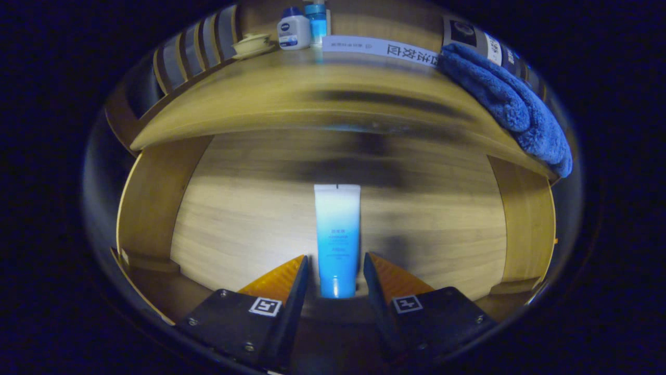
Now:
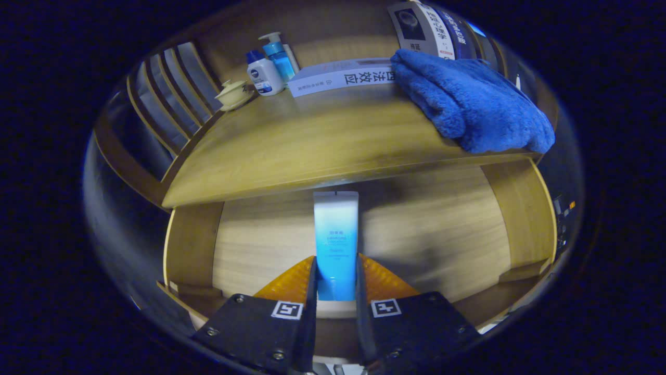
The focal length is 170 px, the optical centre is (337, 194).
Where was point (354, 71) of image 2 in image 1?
[399, 44]
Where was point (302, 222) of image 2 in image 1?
[293, 189]
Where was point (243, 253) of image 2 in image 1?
[212, 220]
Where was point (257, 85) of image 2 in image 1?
[281, 39]
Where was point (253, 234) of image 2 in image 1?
[227, 197]
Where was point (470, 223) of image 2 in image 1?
[478, 226]
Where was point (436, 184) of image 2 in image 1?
[454, 177]
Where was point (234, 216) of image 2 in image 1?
[210, 171]
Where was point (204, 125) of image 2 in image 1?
[208, 69]
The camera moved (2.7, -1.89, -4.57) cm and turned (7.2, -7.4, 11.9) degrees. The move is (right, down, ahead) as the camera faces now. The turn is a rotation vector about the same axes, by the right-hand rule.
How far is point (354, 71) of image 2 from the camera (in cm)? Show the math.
In image 1: (399, 44)
Lens distortion: too large to triangulate
Estimated depth ≈ 18.2 cm
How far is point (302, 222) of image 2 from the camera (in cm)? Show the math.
In image 1: (293, 189)
Lens distortion: small
With the camera's turn undone = (293, 189) rotated by (-7.2, 7.4, -11.9) degrees = (318, 217)
Disparity in x = 318 - 302 = 16 px
Pixels from centre = 318 - 337 = -19 px
Depth = (focal length * move right - pixels from centre * move ahead) / disparity = (170 * 2.7 - (-19) * (-4.57)) / 16 = (459 - 86.83) / 16 = 372.17 / 16 = 23.3 cm
